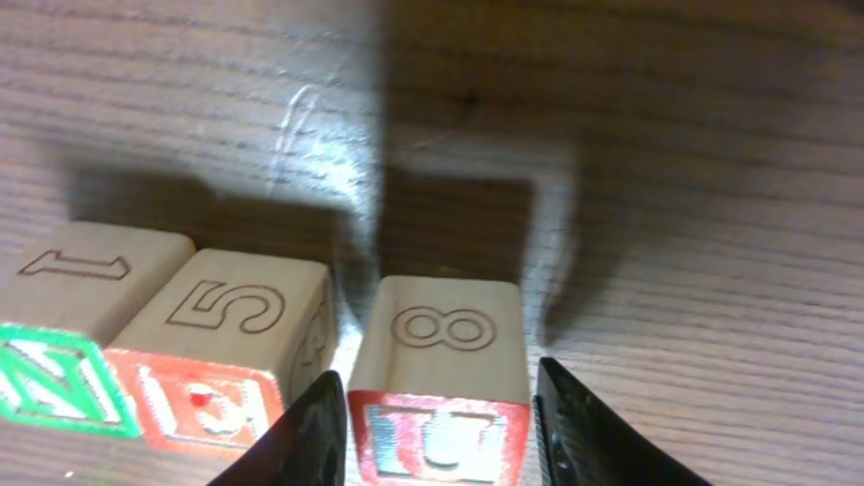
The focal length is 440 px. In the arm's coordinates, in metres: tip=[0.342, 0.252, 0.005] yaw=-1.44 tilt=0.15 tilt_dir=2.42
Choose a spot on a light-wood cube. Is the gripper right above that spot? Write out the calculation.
Light-wood cube: pixel (439, 397)
Spot straight below the gripper: (427, 401)
Gap right in the image ~ 0.004 m
Gap up in the image ~ 0.020 m
Image right, in the arm's axes = (cos(yaw), sin(yaw)) = (cos(-1.44), sin(-1.44)) = (0.130, -0.991)
Image up, in the arm's axes = (-sin(yaw), cos(yaw)) = (0.991, 0.130)
Move = gap right * image right + gap up * image up = 0.004 * (0.130, -0.991) + 0.020 * (0.991, 0.130) = (0.020, -0.001) m
Target = tip + move = (0.342, 0.252) + (0.020, -0.001) = (0.362, 0.251) m
Length of the move = sqrt(0.020**2 + (-0.001)**2) = 0.02002 m
Lined up (within 0.02 m)? 0.02002 >= 0.02, so no
